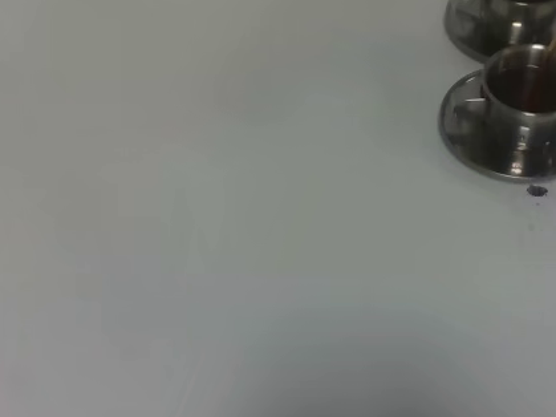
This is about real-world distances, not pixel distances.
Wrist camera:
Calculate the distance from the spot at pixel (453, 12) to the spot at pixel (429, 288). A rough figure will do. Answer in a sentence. The direct distance between the spot at pixel (453, 12) and the spot at pixel (429, 288) works out to 21 cm.
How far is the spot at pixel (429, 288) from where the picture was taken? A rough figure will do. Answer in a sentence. The camera is separated from the spot at pixel (429, 288) by 41 cm.
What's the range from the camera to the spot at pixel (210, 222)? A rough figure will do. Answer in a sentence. From the viewpoint of this photo, the spot at pixel (210, 222) is 44 cm away.
